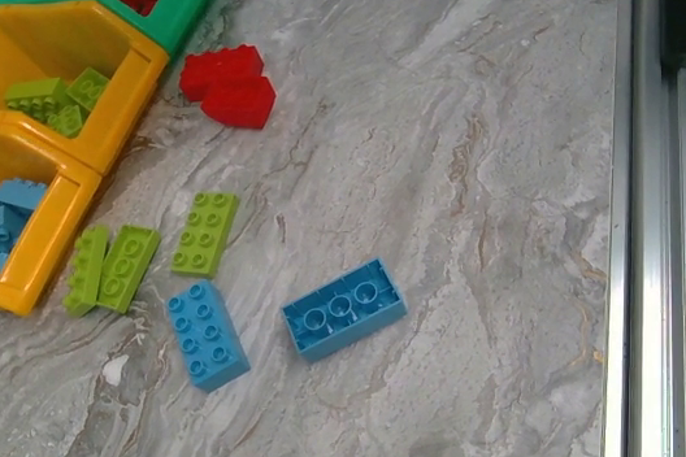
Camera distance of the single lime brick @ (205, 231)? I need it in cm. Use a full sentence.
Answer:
The camera's distance to the single lime brick @ (205, 231) comes out to 35.0 cm.
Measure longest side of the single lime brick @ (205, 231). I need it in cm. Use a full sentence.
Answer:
The true length of the single lime brick @ (205, 231), not its pixel size, is 6.5 cm.
